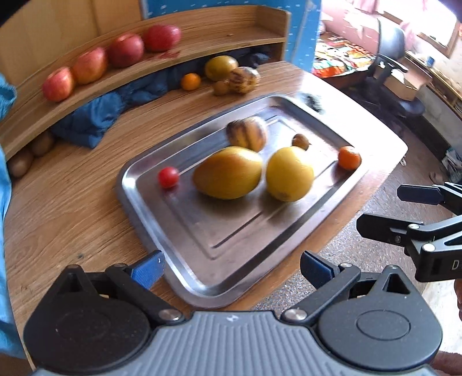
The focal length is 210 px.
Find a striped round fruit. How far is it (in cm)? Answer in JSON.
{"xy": [249, 133], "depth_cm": 23.9}
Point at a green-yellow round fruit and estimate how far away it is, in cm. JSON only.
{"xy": [289, 169], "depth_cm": 20.5}
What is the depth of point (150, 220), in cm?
22.1
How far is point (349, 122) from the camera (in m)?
0.326
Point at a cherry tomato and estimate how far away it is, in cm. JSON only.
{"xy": [169, 176], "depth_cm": 23.5}
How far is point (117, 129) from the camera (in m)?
0.304
